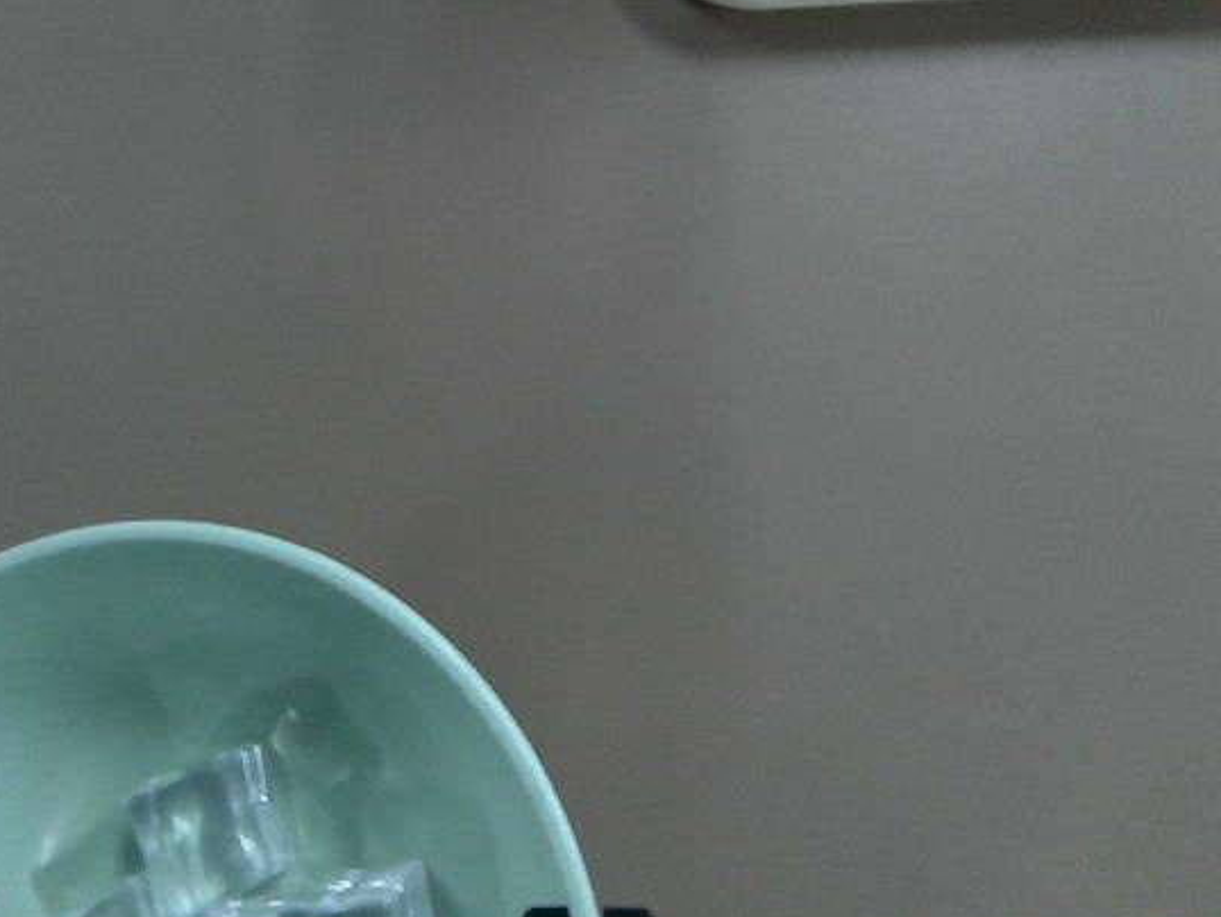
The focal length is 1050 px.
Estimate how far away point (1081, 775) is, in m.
0.215
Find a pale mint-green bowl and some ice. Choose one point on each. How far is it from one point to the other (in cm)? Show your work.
Pale mint-green bowl: at (78, 661), depth ~ 18.3 cm
Ice: at (205, 820), depth ~ 19.3 cm
Gap in the image plane ~ 3.7 cm
Depth gap = 19.3 - 18.3 = 1.0 cm
Distance = sqrt(gap in the image plane**2 + depth gap**2) = sqrt(3.7**2 + 1.0**2) = 3.8 cm
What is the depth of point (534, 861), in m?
0.189
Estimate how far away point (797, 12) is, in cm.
25.1
